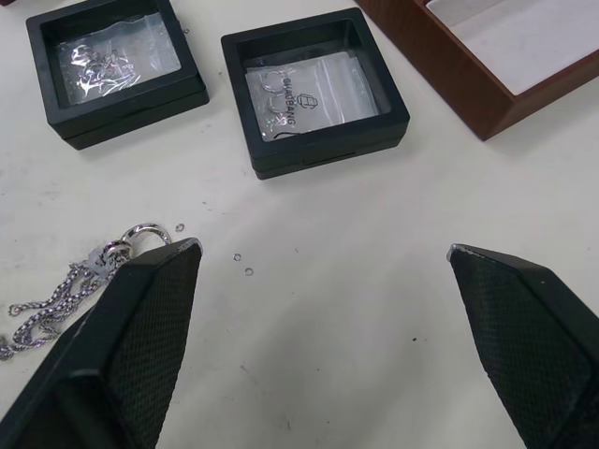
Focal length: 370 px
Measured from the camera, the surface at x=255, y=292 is 138 millimetres away.
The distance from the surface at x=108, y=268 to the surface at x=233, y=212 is 53 millimetres.
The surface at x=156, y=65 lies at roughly 176 millimetres from the camera.
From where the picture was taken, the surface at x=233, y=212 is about 150 millimetres away.
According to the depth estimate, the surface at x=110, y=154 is 162 millimetres from the camera.
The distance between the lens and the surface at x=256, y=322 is 134 millimetres.
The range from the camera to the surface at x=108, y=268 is 142 millimetres.
